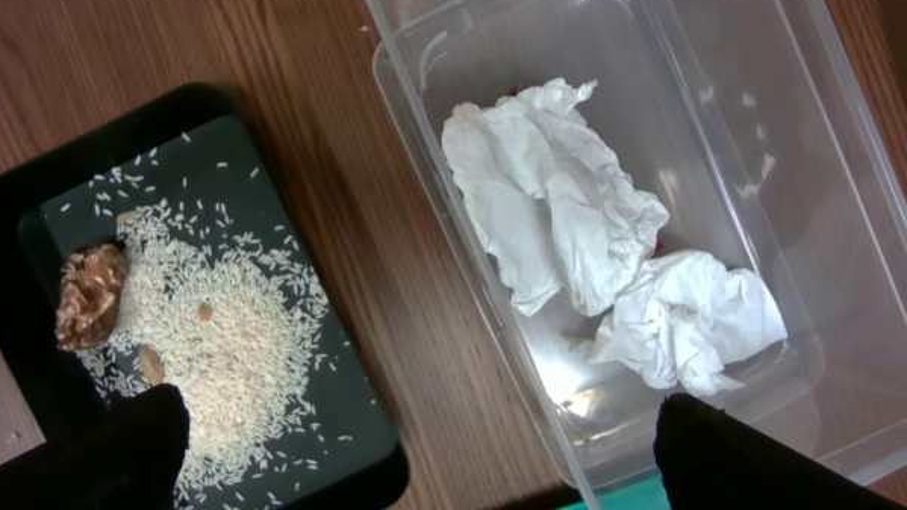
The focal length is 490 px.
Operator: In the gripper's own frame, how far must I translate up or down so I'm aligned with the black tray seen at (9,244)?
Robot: It's 6.7 centimetres down.
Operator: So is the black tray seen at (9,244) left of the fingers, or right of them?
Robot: Looks like left.
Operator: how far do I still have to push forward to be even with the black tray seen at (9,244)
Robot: 20.5 centimetres more.
